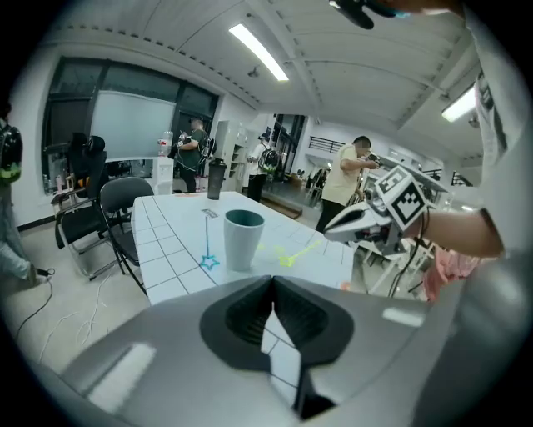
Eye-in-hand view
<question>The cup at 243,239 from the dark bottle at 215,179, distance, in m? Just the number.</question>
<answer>0.489</answer>
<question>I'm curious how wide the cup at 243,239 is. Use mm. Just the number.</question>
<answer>66</answer>
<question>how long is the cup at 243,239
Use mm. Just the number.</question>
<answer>138</answer>
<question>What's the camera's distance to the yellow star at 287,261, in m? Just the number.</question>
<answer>0.330</answer>
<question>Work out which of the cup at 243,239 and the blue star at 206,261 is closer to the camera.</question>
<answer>cup</answer>
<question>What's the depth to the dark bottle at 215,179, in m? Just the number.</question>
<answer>0.591</answer>
